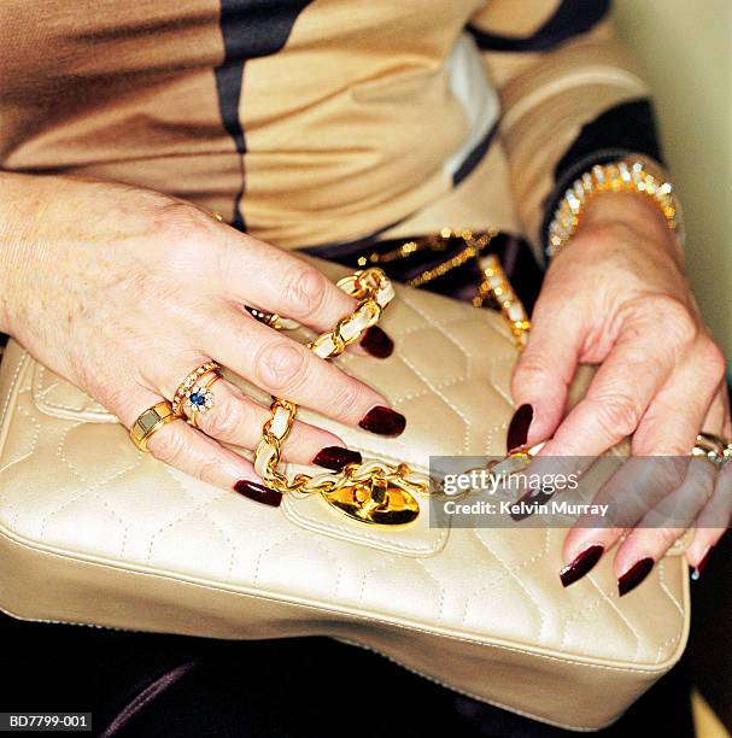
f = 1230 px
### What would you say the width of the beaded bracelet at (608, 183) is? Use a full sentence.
From the image, the width of the beaded bracelet at (608, 183) is estimated at 6.6 cm.

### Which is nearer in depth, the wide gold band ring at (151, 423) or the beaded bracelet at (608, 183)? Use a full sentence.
Of the wide gold band ring at (151, 423) and the beaded bracelet at (608, 183), the one in front from the camera's view is the wide gold band ring.

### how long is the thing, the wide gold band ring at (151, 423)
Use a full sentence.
End to end, the wide gold band ring at (151, 423) spans about 2.1 cm.

